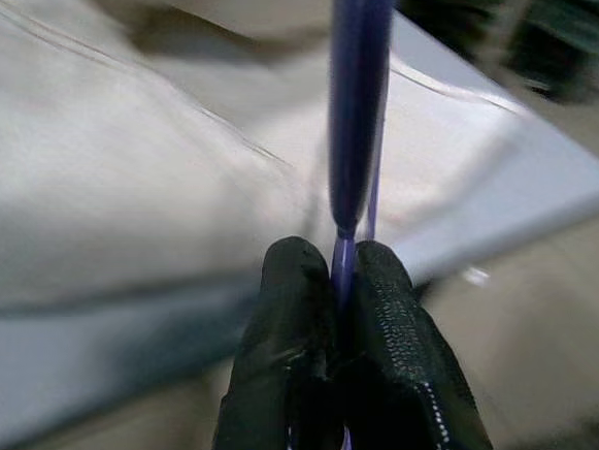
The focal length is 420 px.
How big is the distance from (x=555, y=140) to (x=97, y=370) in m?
0.307

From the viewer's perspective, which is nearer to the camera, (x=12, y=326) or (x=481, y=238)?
(x=12, y=326)

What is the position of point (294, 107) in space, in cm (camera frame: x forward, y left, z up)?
(24.9, 0.3, 6.9)

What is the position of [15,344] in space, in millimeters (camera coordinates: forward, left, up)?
(136, 92, -39)

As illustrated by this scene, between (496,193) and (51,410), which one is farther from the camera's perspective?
(496,193)

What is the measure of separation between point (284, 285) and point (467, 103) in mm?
281

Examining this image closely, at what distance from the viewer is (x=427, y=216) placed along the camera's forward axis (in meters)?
0.223

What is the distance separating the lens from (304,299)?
6.8 centimetres

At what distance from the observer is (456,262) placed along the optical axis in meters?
0.208

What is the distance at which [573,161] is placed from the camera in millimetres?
280

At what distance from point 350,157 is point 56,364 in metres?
0.124

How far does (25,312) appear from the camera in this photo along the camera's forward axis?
0.462 ft

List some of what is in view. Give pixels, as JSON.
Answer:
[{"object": "thin purple hanger", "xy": [358, 110]}]

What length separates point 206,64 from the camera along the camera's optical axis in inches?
10.24

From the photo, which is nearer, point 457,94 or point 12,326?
point 12,326

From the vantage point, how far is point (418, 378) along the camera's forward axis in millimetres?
57

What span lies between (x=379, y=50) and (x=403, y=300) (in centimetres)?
3.9

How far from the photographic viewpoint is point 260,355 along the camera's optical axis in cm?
6.1
